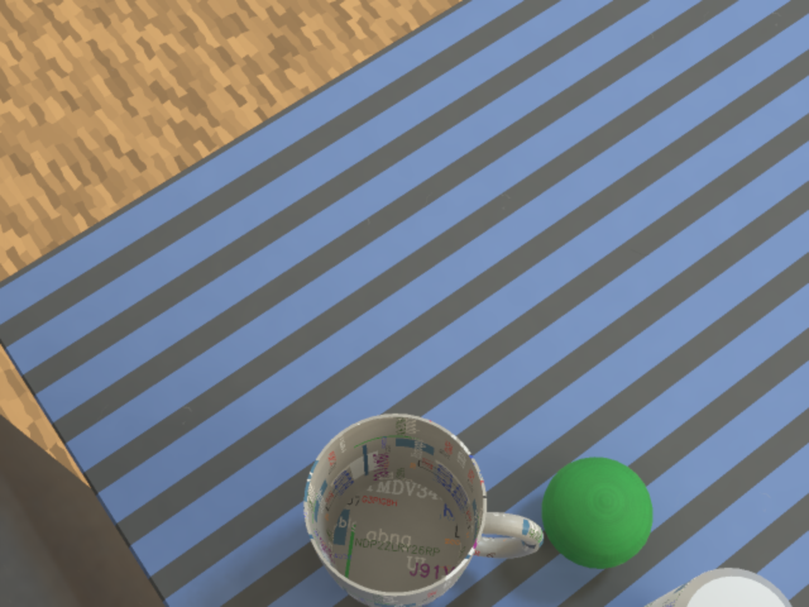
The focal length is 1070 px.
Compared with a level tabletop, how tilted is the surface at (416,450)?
88°.

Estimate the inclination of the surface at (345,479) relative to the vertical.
4°.

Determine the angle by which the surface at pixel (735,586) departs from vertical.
90°.

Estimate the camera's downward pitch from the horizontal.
68°.

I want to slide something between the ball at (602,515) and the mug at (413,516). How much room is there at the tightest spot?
14 millimetres.

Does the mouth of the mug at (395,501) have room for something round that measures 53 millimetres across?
Yes.

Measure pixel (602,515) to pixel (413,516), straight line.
106 millimetres.

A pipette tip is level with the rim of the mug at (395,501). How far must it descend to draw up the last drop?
104 millimetres.

